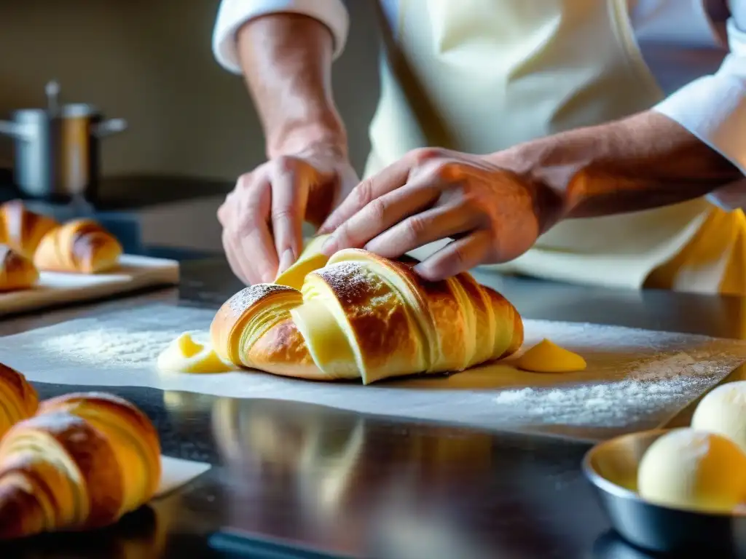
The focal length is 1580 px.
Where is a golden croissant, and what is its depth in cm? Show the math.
Pixel: (365, 322)
Endpoints: (213, 322), (519, 320)
Size in pixels = √((519 − 213)² + (322 − 320)²) = 306 px
True size ≈ 19.4 cm
Distance = focal length × true size / size in pixels = 1580 × 19.4 / 306 = 100.2 cm
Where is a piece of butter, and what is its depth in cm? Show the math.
Pixel: (190, 357)
Endpoints: (160, 353), (234, 367)
Size in pixels = √((234 − 160)² + (367 − 353)²) = 75 px
True size ≈ 4.9 cm
Distance = focal length × true size / size in pixels = 1580 × 4.9 / 75 = 103.2 cm
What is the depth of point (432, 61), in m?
1.427
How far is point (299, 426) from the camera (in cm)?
88.8
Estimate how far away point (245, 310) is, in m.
1.015
